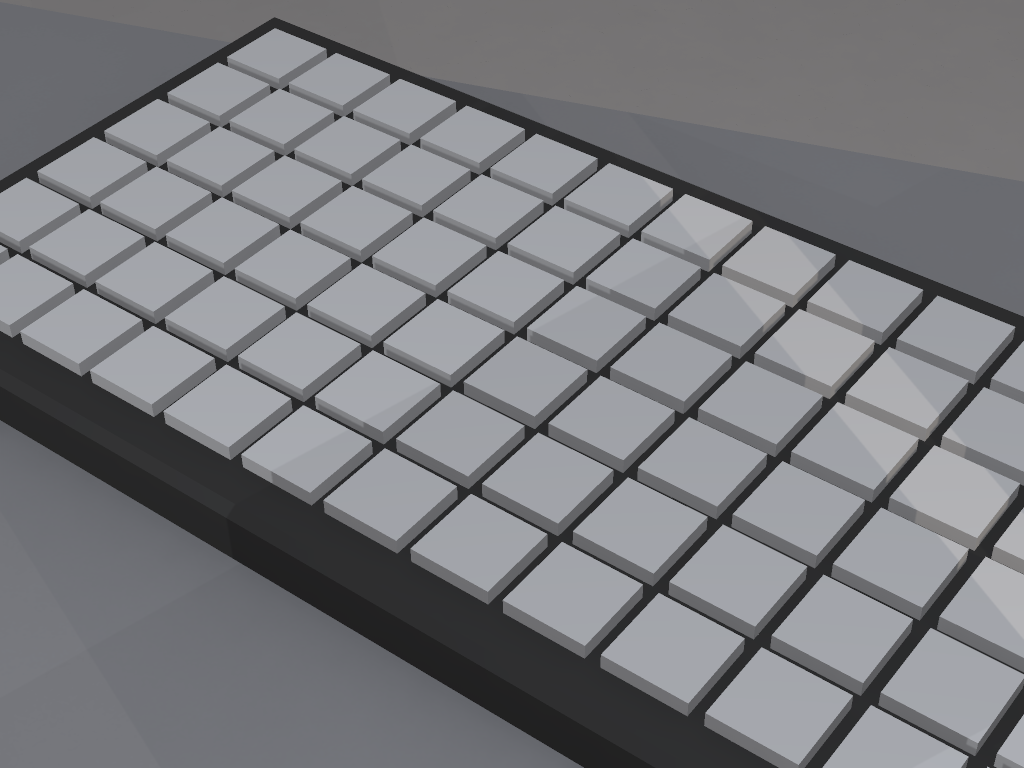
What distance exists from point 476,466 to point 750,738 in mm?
72

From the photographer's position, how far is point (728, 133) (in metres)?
0.422

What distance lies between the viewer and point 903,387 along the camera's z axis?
0.328 m

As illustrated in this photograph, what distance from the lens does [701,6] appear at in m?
2.234

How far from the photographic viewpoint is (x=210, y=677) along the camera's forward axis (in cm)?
30.1

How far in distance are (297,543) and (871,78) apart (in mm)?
1891

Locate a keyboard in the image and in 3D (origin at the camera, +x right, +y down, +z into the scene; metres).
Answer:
(534, 414), at (0.004, 0.005, 0.324)

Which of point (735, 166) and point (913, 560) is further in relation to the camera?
point (735, 166)

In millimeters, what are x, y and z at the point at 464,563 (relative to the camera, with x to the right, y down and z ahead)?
(-8, 29, 297)

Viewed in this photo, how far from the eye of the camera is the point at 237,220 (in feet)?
1.212

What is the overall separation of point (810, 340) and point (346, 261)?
0.300ft

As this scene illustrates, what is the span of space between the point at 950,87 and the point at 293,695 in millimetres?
1907

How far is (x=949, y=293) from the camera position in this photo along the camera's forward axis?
35.3 cm

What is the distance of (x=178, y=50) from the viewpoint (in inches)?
17.86

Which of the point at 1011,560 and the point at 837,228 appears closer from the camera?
the point at 1011,560

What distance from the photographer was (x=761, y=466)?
315 mm

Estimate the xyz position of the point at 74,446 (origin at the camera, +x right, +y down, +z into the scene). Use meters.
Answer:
(-0.080, 0.011, 0.334)

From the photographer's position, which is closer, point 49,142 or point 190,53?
point 49,142
